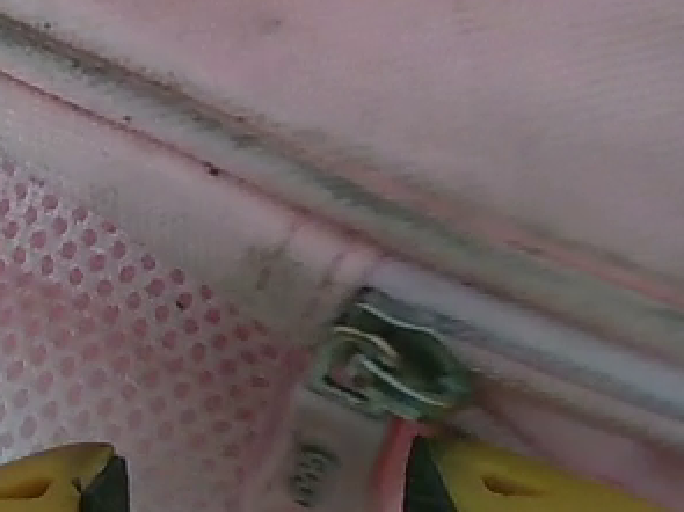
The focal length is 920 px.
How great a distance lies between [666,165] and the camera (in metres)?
0.09

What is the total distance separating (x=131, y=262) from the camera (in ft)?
0.34

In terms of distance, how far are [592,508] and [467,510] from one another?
0.01 m

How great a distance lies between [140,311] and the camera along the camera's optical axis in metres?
0.10

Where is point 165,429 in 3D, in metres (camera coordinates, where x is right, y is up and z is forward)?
(-0.020, -0.019, 0.104)

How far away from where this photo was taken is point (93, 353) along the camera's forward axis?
0.346ft

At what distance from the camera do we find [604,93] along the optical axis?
0.09 metres

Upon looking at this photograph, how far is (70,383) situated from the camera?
0.347ft

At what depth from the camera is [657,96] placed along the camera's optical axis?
9.1cm

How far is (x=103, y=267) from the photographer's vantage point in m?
0.10

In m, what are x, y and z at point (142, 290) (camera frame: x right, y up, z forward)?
(-0.023, -0.004, 0.104)

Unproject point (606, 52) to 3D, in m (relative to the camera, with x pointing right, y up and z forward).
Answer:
(0.026, 0.020, 0.090)

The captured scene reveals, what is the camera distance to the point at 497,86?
9.4 cm

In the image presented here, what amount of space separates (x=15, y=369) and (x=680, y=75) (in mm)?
79

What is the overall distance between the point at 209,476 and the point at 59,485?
0.03m
